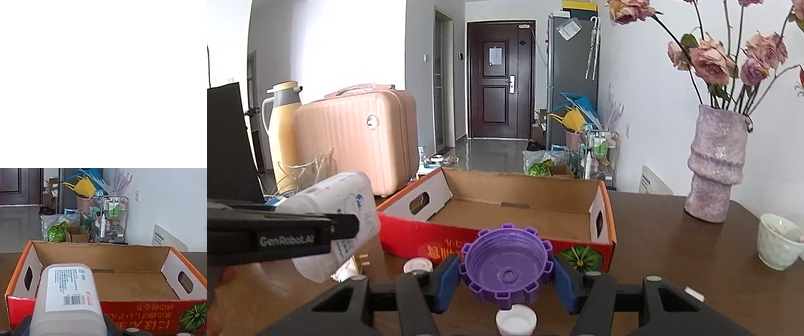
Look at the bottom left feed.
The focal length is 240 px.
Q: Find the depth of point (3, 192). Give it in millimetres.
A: 4366
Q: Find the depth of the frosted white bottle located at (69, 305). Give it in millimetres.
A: 117
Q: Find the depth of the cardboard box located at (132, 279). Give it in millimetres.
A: 527
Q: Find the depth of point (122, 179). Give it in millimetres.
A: 2268
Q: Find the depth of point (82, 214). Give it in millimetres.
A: 2714
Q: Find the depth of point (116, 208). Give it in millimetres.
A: 1996
